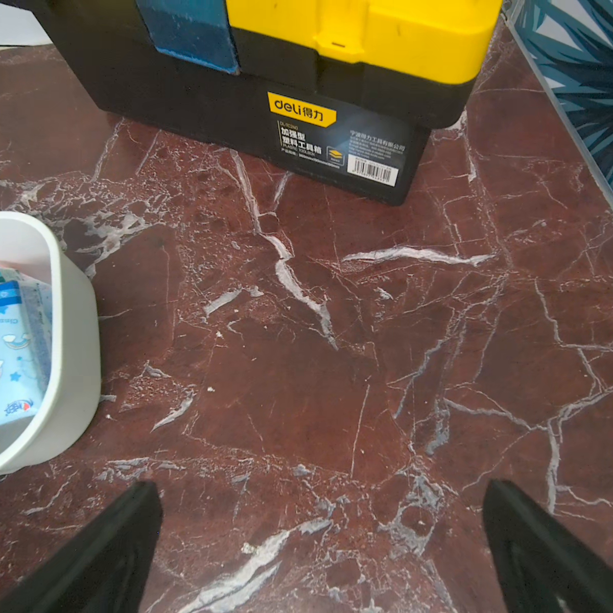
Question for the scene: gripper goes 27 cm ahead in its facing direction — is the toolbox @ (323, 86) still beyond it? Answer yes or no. no
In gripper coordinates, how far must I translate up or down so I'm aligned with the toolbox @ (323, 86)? 10.5 cm up
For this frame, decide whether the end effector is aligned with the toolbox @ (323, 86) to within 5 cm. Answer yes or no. no
